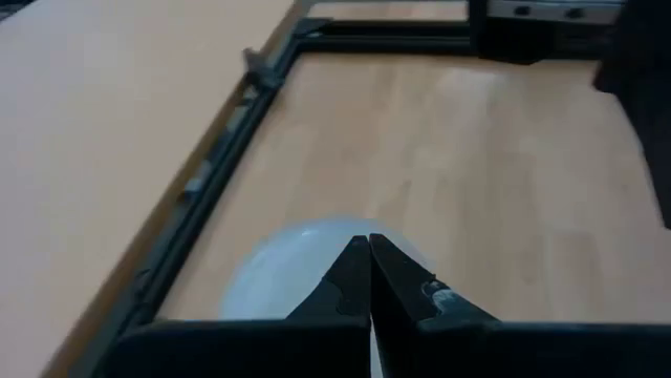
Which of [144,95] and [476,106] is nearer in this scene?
[476,106]

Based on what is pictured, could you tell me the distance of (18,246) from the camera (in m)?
0.405

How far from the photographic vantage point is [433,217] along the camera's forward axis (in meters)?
0.359

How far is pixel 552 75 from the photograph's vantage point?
0.486 metres

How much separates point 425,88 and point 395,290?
47.7cm

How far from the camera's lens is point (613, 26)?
130mm

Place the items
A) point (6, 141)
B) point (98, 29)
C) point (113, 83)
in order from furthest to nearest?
1. point (98, 29)
2. point (113, 83)
3. point (6, 141)

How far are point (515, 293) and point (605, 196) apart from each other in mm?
157

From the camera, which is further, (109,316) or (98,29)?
(98,29)

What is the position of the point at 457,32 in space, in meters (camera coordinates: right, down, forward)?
(0.197, -0.265, 0.559)

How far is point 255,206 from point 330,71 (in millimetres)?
281

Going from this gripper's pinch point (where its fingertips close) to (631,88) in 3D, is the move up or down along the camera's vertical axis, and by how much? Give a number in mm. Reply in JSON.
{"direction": "up", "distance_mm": 57}

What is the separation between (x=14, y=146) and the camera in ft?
1.751

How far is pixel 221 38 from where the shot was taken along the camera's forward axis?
2.238 ft

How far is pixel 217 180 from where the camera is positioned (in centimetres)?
41.6

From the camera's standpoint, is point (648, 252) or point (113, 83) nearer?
point (648, 252)

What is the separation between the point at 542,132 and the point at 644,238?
159 mm

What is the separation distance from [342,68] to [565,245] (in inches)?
16.10

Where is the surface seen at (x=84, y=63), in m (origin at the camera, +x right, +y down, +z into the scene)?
(-0.521, -0.264, 0.688)

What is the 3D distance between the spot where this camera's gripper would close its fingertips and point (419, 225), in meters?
0.258

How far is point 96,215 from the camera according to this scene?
420 millimetres

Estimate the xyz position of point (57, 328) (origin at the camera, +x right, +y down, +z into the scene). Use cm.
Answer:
(-27.9, 13.4, 33.2)

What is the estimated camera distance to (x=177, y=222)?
0.382 meters

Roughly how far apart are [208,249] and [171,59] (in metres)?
0.465

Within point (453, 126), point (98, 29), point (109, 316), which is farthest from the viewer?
point (98, 29)

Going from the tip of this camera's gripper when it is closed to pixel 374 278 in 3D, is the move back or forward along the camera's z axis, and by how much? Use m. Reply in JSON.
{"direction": "back", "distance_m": 0.025}

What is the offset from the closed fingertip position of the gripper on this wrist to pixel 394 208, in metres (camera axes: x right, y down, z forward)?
(0.052, -0.001, 0.264)
